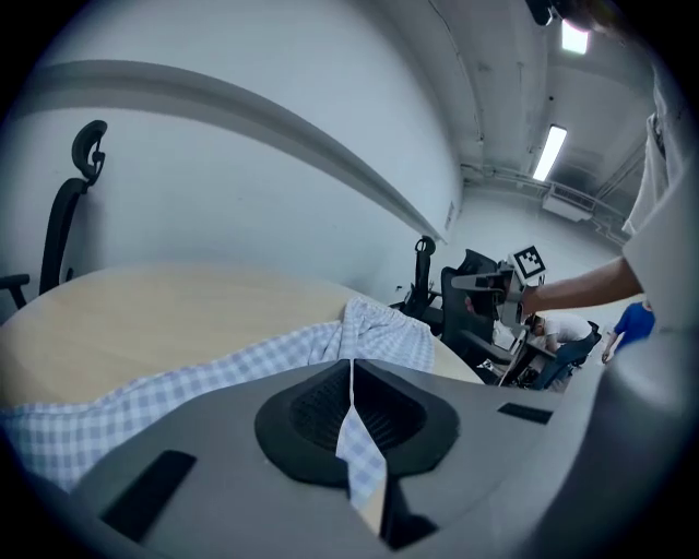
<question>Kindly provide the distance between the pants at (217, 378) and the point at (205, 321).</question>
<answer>~133 millimeters</answer>
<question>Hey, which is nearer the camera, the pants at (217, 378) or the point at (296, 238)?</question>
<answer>The pants at (217, 378), it seems.</answer>
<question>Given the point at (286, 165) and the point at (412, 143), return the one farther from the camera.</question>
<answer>The farther one is the point at (412, 143).</answer>
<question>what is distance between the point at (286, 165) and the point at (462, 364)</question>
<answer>About 1174 millimeters, straight-line.</answer>
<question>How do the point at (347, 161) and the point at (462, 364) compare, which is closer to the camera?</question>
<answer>The point at (462, 364) is in front.</answer>
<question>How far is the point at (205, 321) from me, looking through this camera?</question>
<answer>It's about 232 millimeters away.</answer>
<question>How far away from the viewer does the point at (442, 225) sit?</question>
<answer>I'd estimate 2689 millimeters.</answer>
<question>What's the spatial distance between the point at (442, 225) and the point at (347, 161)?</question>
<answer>Close to 2356 millimeters.</answer>
